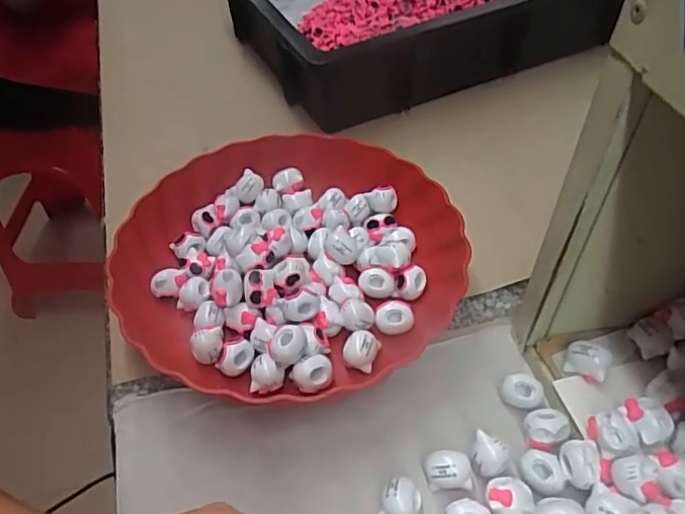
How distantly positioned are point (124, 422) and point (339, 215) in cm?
21.7

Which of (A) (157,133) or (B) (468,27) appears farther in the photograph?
(A) (157,133)

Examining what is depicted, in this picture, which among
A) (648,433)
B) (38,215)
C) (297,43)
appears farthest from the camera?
(38,215)

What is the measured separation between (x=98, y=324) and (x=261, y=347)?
56.60 inches

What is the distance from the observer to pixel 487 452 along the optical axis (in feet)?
1.104

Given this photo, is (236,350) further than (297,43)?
No

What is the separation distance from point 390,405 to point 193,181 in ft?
0.768

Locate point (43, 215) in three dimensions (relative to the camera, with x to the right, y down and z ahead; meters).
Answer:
(-0.814, -0.114, 1.521)

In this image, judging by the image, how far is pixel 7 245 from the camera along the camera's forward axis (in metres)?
1.155

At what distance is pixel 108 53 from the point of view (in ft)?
3.185

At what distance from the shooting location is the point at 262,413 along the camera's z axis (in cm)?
37.4

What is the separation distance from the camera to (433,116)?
1.979ft

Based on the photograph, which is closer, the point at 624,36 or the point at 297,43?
the point at 624,36

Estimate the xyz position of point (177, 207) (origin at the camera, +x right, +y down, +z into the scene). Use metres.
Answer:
(-0.132, -0.039, 0.457)

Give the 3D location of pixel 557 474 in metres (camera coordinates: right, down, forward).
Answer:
(0.119, 0.121, 0.334)

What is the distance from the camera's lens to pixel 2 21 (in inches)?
32.48

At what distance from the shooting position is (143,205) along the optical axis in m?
0.435

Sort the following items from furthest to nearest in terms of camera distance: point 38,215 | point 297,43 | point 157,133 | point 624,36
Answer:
point 38,215, point 157,133, point 297,43, point 624,36

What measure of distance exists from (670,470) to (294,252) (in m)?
0.264

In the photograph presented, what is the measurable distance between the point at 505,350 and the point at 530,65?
1.197ft

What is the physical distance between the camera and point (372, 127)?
1.913 ft

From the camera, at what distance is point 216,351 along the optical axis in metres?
0.380

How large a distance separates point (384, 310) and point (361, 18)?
42.0cm
